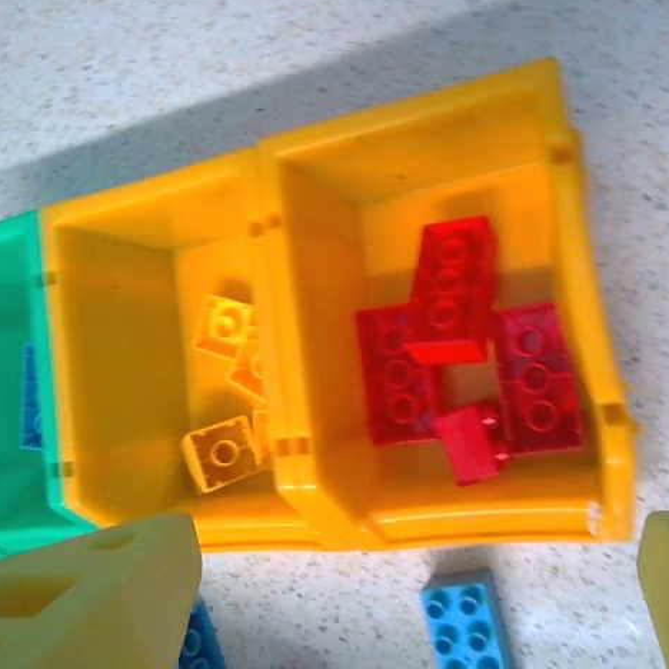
Question: Report fingertip-to-red lego @ x=453, y=289 range.
Answer: 16.0 centimetres

